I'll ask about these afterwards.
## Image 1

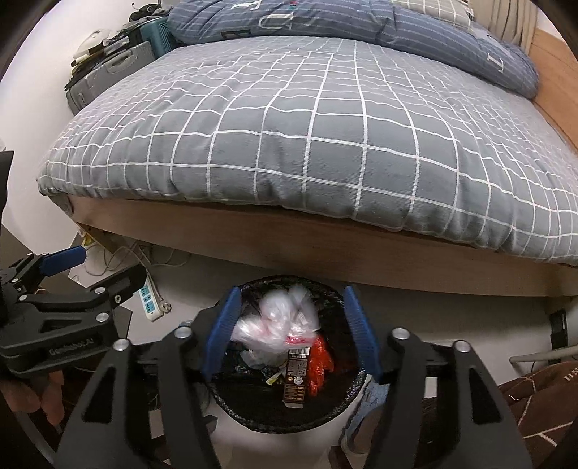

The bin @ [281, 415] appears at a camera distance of 0.296 m.
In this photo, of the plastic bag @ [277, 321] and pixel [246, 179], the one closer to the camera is pixel [246, 179].
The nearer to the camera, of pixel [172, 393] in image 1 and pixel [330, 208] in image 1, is pixel [172, 393] in image 1.
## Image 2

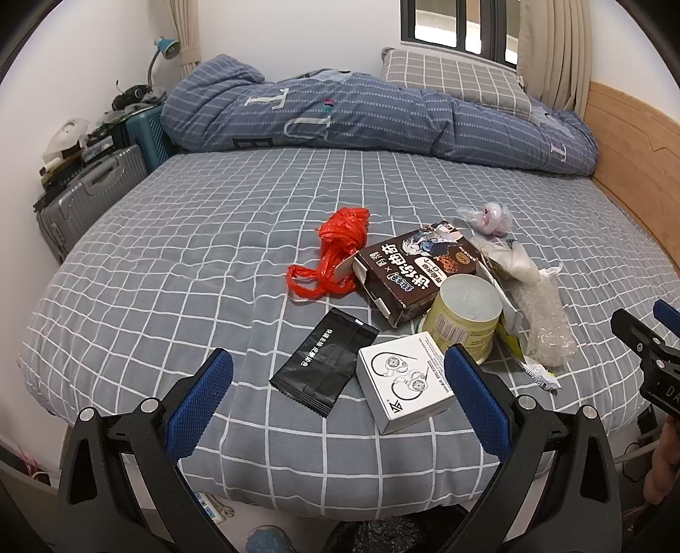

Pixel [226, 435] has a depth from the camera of 0.189 m.
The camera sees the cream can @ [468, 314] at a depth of 0.204 m.
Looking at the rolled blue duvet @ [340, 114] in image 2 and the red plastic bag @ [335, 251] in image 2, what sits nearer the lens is the red plastic bag.
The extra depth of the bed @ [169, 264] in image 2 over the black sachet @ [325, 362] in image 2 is 0.109 m.
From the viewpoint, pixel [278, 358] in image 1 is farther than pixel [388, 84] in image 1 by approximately 0.173 m.
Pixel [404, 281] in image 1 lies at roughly 0.339 m from the camera.
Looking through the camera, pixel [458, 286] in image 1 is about 0.322 m away.
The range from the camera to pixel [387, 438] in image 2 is 0.190 m.
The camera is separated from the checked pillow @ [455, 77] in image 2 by 0.726 m.
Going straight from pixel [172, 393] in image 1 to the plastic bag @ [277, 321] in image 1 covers 0.364 m.
